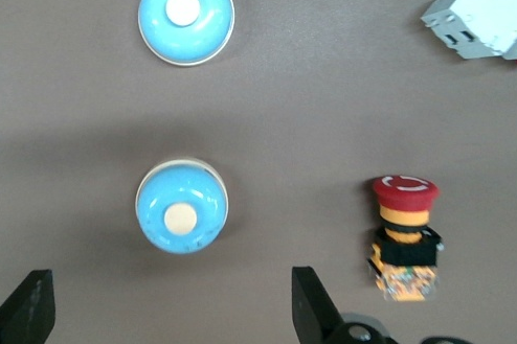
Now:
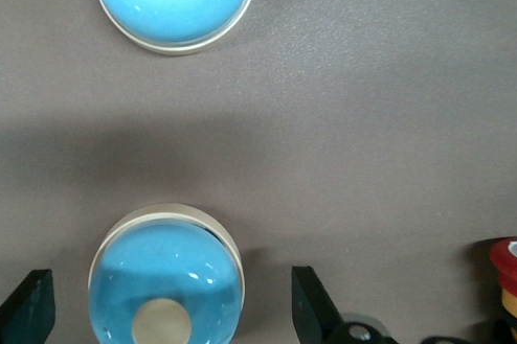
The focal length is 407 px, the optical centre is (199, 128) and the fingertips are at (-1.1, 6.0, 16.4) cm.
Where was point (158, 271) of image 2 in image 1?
[178, 190]
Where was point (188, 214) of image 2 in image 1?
[195, 161]
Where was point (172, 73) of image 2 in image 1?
[184, 77]
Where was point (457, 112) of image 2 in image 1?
[356, 100]
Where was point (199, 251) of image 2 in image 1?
[201, 181]
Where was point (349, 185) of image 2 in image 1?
[290, 145]
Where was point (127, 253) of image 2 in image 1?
[160, 181]
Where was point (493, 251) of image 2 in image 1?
[375, 183]
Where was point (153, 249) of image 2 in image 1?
[175, 178]
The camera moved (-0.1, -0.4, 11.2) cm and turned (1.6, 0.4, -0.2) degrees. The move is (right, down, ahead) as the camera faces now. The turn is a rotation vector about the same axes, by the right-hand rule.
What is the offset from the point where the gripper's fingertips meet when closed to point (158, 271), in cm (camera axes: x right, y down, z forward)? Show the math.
Same point in image 1: (178, 190)
Lens distortion: small
Without the rotation = (178, 190) rotated by (-1.6, -0.4, 0.2) degrees = (175, 202)
Parallax in y = 202 − 271 = -69 px
Pixels from centre = 202 − 128 = 74 px
Depth = (focal length × move down − pixels from centre × move ahead) / parallax = (407 × (-0.4) − 74 × 11.2) / (-69) = (-162.8 − 828.8) / (-69) = -991.6 / (-69) = 14.4 cm
Right of the camera = (x − centre x) × depth / focal length = (158 − 199) × 14.4 / 407 = -1.5 cm
Down from the camera = (y − centre y) × depth / focal length = (271 − 128) × 14.4 / 407 = 5.1 cm
From the fingertips = (right, down, depth) − fingertips = (-1.5, 5.1, 14.4) − (-1.1, 6.0, 16.4) = (-0.4, -0.9, -2.0) cm
Between the fingers? maybe
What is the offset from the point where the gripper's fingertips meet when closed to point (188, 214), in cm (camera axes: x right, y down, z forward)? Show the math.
Same point in image 1: (195, 161)
Lens distortion: small
Without the rotation = (195, 161) rotated by (-1.6, -0.4, 0.2) degrees = (192, 172)
Parallax in y = 172 − 214 = -42 px
Pixels from centre = 172 − 128 = 44 px
Depth = (focal length × move down − pixels from centre × move ahead) / parallax = (407 × (-0.4) − 44 × 11.2) / (-42) = (-162.8 − 492.8) / (-42) = -655.6 / (-42) = 15.6 cm
Right of the camera = (x − centre x) × depth / focal length = (188 − 199) × 15.6 / 407 = -0.4 cm
Down from the camera = (y − centre y) × depth / focal length = (214 − 128) × 15.6 / 407 = 3.3 cm
From the fingertips = (right, down, depth) − fingertips = (-0.4, 3.3, 15.6) − (-1.1, 6.0, 16.4) = (0.7, -2.7, -0.8) cm
Between the fingers? no
